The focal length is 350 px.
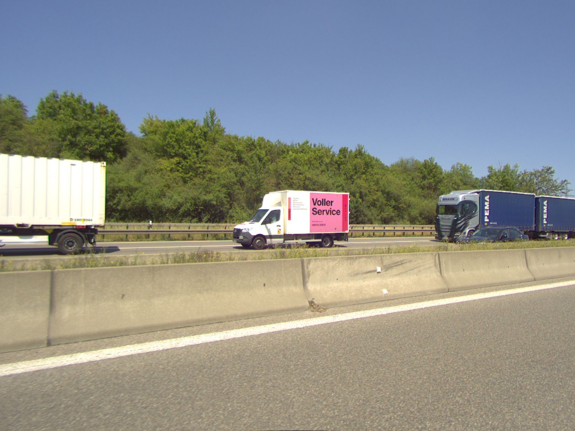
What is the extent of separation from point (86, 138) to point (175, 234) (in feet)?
61.3

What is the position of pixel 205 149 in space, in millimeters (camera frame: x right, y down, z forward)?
(-9691, -7456, 42130)

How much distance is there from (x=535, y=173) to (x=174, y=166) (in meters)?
63.5

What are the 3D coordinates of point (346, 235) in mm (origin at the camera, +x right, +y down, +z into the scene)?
(3596, 1183, 21505)

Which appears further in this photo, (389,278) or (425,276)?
(425,276)

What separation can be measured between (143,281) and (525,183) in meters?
74.1

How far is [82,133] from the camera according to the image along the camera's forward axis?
36421 millimetres

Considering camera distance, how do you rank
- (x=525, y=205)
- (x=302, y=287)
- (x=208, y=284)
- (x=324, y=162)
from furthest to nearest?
(x=324, y=162) → (x=525, y=205) → (x=302, y=287) → (x=208, y=284)

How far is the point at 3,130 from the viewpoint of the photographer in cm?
3557

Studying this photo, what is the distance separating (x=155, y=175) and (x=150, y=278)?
33248 mm

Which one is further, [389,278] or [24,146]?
[24,146]

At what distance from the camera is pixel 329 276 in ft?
20.5

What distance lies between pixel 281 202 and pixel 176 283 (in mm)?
14895

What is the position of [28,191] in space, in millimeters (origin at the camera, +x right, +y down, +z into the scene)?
(-10135, -914, 14216)

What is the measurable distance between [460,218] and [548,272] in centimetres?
1816

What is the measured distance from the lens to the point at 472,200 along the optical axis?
27252 millimetres

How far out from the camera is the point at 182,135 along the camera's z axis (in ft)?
133

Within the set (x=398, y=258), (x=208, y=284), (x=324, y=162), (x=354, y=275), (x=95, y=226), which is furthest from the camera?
(x=324, y=162)

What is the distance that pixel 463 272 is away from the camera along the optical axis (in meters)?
7.96

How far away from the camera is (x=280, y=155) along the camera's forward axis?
164 ft

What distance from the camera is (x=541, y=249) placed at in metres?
9.96

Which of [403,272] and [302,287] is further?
[403,272]

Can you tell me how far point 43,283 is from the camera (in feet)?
14.0
